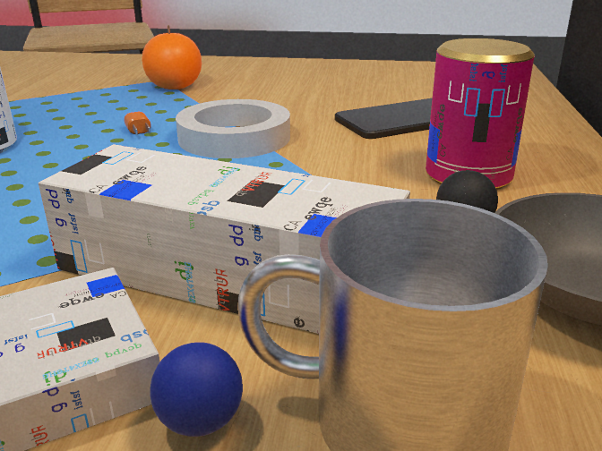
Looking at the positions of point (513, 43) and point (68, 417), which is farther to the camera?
point (513, 43)

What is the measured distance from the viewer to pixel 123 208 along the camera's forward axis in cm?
34.4

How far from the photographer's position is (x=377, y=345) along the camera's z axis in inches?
8.34

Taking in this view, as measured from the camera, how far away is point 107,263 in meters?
0.37

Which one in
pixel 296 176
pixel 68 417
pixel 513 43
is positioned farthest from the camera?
pixel 513 43

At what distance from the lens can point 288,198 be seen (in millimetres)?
339

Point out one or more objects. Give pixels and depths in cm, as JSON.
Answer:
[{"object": "mug", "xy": [409, 348], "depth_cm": 20.6}, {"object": "charger", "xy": [137, 123], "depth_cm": 61.6}]

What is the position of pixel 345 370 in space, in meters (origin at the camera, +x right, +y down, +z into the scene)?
(0.017, 0.055, 0.229)

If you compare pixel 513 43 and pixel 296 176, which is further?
pixel 513 43

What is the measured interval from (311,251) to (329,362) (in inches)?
3.08

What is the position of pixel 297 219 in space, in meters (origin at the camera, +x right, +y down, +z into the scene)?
(-0.002, -0.003, 0.315)

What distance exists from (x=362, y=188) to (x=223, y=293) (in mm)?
100

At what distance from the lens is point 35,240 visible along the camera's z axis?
425mm

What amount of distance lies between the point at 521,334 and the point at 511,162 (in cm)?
30.3

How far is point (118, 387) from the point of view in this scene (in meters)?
0.27

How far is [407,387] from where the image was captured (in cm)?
21.4

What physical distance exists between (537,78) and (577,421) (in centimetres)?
64.9

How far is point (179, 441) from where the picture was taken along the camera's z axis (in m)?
0.27
